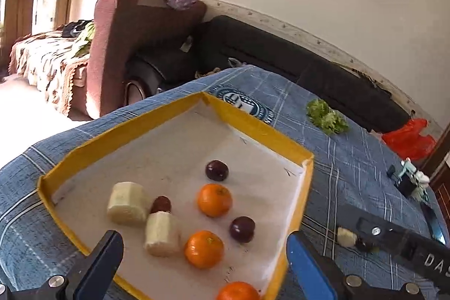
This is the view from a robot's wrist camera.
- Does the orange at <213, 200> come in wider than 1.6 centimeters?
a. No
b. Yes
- b
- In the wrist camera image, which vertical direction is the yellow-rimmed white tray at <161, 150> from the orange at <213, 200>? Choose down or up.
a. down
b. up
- b
